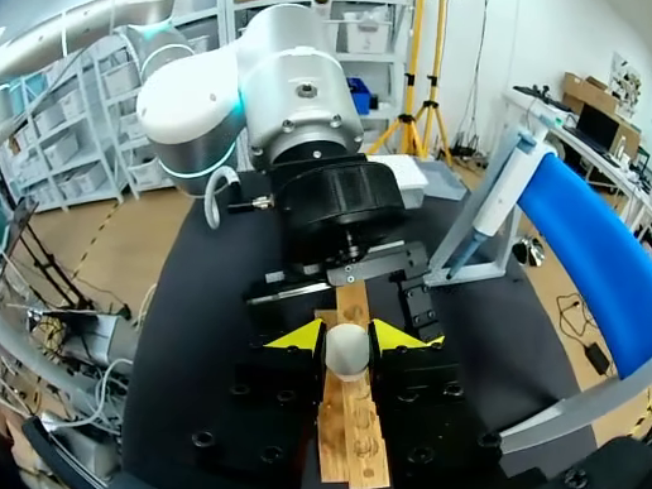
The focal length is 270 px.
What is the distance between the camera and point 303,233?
0.406 feet

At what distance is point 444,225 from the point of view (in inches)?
19.90

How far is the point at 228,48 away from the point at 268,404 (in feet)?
0.930

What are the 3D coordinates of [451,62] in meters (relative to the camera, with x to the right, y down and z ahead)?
(1.078, -1.590, 1.746)

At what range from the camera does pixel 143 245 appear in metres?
1.602

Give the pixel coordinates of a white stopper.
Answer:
[348,354]

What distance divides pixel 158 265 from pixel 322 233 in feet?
5.692

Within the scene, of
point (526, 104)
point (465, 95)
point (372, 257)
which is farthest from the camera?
point (465, 95)

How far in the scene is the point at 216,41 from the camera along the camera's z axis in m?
1.362

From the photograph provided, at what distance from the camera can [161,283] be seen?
0.432m

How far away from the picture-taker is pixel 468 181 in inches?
79.51

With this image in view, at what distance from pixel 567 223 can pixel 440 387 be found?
20.9cm

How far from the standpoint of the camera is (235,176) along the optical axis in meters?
0.205

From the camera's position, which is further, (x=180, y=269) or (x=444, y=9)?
(x=444, y=9)

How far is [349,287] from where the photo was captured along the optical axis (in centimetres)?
31.7

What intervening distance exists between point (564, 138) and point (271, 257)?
194.4cm

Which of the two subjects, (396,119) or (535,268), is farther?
(396,119)

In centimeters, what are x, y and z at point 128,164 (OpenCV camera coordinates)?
(-183.5, -67.5, 186.9)
